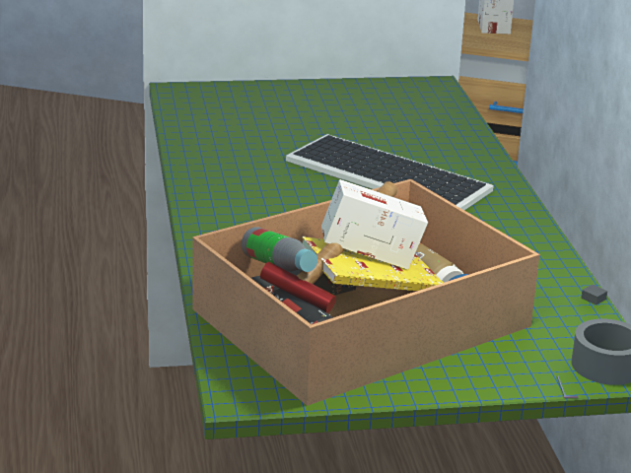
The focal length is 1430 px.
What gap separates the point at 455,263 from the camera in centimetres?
221.1

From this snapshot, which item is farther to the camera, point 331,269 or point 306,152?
point 306,152

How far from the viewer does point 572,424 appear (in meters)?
2.890

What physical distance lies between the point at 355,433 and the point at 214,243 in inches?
42.30

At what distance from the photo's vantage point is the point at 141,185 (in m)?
4.112

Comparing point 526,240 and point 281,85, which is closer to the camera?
point 526,240

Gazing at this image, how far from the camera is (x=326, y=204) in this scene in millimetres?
2175

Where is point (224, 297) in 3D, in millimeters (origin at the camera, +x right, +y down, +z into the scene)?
(-129, 86, 2018)

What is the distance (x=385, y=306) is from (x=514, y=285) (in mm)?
237

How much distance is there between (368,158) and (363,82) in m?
0.433

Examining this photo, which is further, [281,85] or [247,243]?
[281,85]

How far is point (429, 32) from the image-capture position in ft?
9.796

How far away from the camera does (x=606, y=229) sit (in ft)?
8.715

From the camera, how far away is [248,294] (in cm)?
195.6

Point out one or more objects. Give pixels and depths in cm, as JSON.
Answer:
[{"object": "bottle", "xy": [277, 250], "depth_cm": 200.3}, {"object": "book", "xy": [373, 270], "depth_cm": 203.7}]

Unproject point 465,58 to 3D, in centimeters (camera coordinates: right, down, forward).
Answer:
(37.1, -43.9, 352.3)

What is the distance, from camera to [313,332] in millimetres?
1846

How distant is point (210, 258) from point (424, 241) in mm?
402
